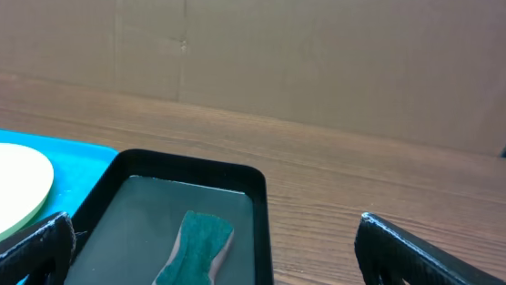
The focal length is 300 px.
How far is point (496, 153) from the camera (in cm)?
60.3
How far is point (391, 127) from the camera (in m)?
0.61
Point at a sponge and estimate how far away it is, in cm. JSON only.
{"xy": [207, 231], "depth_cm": 29.1}
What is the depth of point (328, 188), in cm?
42.9
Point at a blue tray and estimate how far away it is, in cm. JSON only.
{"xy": [81, 160], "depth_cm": 41.5}
